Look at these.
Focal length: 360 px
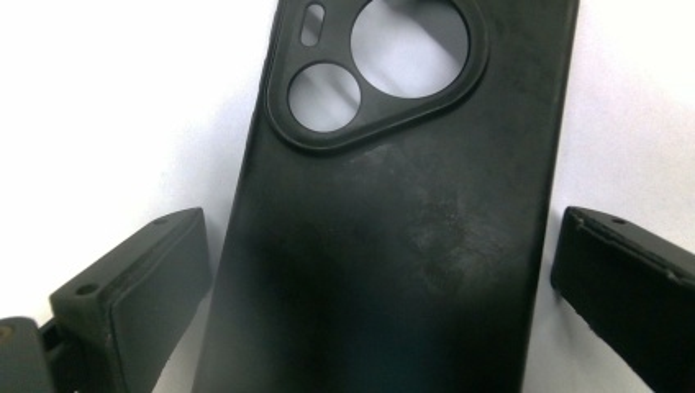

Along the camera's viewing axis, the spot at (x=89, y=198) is 0.097 metres out.
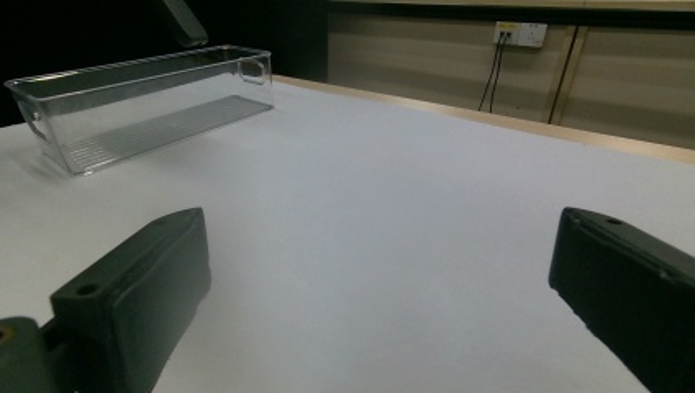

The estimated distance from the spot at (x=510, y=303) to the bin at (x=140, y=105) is 0.363 metres.
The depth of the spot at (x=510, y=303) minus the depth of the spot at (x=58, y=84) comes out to -0.170 metres.
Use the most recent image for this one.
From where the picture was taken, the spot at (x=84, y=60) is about 0.766 metres away.
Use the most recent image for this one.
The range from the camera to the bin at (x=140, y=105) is 0.348 metres.
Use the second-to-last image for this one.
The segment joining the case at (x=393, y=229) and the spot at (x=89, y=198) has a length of 0.083 metres.
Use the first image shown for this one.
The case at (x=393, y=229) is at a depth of 0.083 metres.
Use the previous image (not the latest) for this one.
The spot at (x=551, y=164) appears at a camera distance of 0.084 metres.
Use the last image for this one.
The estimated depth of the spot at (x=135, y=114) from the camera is 0.348 metres.
